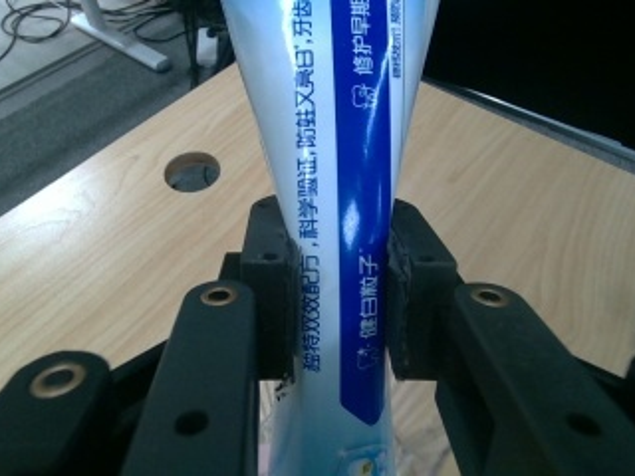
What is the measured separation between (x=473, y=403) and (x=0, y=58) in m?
1.817

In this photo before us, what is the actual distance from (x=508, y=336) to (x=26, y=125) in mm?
1514

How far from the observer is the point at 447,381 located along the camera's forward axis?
0.082m

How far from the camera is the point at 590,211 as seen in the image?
37.2 cm

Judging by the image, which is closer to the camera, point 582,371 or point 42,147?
point 582,371

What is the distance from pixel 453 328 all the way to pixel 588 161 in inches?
16.14

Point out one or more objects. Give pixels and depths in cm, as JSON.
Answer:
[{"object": "tube", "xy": [350, 217], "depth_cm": 8.8}]

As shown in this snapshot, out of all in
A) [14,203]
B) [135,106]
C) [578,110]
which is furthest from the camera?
[135,106]

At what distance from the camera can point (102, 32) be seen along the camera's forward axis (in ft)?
4.792

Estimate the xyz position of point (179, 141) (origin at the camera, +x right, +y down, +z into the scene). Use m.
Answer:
(-0.128, -0.089, 0.394)

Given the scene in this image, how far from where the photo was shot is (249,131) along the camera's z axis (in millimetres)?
406

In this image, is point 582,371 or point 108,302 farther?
point 108,302

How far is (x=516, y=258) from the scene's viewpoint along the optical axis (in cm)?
33.9

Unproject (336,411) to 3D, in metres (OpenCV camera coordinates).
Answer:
(0.004, 0.037, 0.093)

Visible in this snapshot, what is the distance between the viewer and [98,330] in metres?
0.287

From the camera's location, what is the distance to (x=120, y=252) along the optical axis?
32.3 centimetres

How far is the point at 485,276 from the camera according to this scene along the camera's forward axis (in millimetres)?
328

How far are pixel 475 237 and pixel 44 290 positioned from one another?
32.8 centimetres
